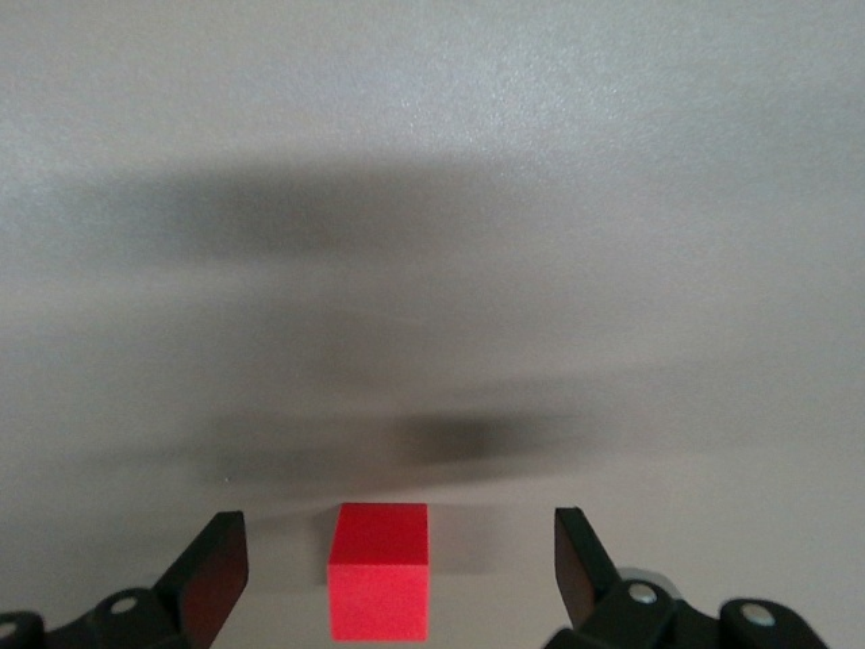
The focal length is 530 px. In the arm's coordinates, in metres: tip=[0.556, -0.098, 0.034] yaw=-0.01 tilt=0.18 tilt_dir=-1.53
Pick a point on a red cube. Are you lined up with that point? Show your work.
Red cube: at (380, 553)
Going straight down, the gripper lands at: (405, 448)
Error right in the image ≈ -0.009 m
Error up in the image ≈ -0.028 m
Image right, in the arm's axes = (cos(yaw), sin(yaw)) = (cos(-0.01), sin(-0.01)) = (1.000, -0.010)
Image up, in the arm's axes = (-sin(yaw), cos(yaw)) = (0.010, 1.000)
Move = error right × image right + error up × image up = -0.009 × (1.000, -0.010) + (-0.028) × (0.010, 1.000) = (-0.009, -0.028) m
Goal = tip + move = (0.556, -0.098) + (-0.009, -0.028) = (0.547, -0.126) m
Length of the move = √((-0.009)² + (-0.028)²) = 0.029 m
Lined up (within 0.02 m)? 0.029 ≥ 0.02, so no
